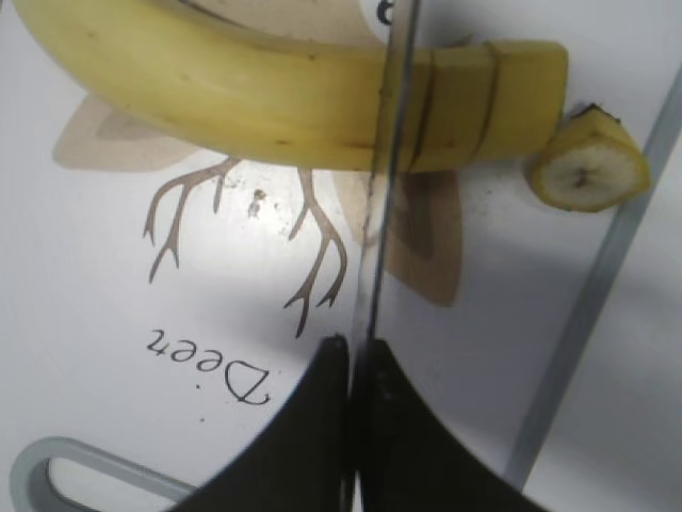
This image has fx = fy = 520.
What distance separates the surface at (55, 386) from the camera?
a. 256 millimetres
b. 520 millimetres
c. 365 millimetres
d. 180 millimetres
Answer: d.
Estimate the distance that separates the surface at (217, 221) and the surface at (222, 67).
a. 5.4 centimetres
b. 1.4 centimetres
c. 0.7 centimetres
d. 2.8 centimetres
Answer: a.
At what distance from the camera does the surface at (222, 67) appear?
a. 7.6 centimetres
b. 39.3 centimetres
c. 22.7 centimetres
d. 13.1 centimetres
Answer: d.
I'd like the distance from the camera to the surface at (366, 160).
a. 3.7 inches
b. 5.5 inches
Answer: b.
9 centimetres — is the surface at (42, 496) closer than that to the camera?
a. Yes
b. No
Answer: b.
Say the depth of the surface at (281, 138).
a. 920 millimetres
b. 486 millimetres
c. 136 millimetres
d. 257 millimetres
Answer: c.
